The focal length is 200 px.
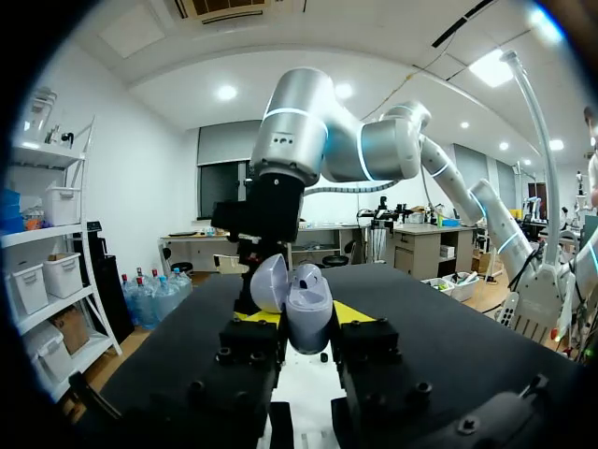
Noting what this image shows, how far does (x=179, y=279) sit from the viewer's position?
150.5 cm

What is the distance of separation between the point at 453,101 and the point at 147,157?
4068mm

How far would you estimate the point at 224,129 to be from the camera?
2.735m

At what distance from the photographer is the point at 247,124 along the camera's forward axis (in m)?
2.763

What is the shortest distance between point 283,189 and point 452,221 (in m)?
2.625

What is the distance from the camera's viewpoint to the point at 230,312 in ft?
1.278

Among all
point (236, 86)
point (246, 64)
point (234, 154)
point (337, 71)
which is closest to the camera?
point (246, 64)

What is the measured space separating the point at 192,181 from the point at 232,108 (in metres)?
1.327

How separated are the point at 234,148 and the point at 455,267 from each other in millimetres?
3442

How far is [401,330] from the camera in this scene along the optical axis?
0.292 metres

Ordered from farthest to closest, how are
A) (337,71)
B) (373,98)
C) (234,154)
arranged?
(234,154) → (373,98) → (337,71)

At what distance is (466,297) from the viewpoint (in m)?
1.328

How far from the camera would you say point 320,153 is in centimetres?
24.4

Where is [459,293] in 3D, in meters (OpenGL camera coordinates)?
(1.394, -0.596, -1.347)

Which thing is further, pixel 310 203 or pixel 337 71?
pixel 310 203

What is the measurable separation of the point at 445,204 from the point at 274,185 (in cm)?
386.5

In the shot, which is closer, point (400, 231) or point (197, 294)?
point (197, 294)

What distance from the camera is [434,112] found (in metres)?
2.134

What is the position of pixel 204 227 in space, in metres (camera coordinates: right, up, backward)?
(-1.612, 0.012, -2.759)

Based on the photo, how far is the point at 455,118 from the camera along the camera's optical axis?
2101 mm

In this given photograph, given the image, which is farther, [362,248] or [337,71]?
[362,248]

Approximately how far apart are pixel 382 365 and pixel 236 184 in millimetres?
3121

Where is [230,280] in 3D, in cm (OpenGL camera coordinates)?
(-26.0, -17.3, -60.8)
